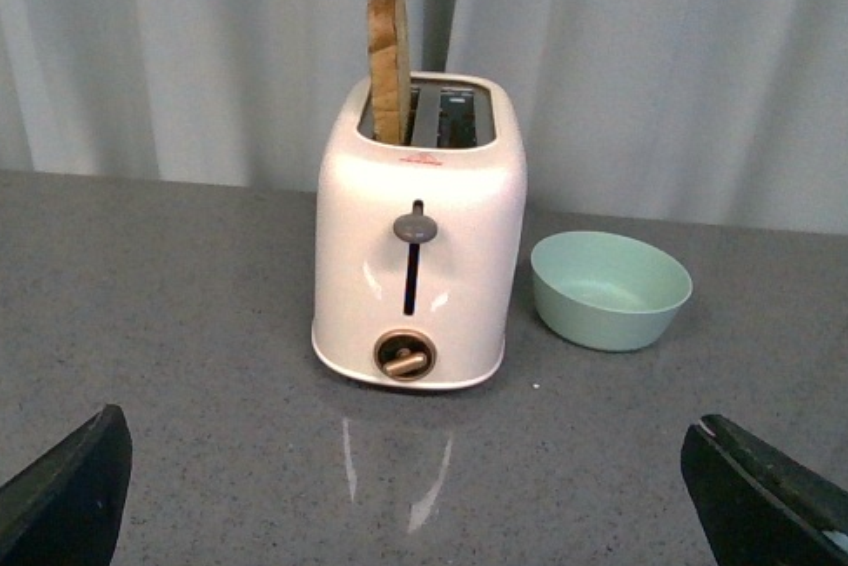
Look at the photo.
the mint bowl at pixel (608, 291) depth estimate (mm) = 591
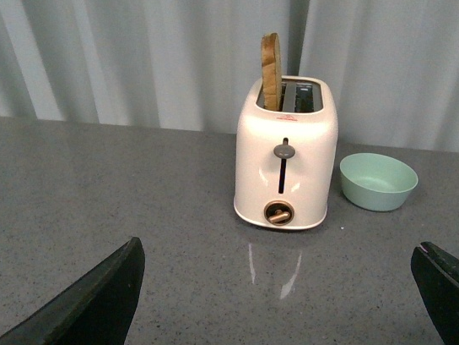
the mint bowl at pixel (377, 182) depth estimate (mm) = 590
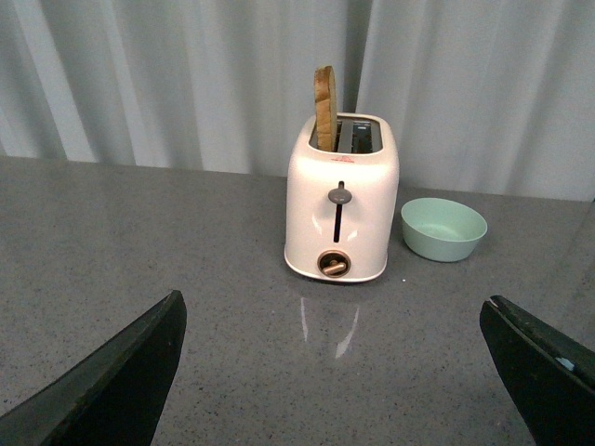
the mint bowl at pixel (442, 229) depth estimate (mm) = 590
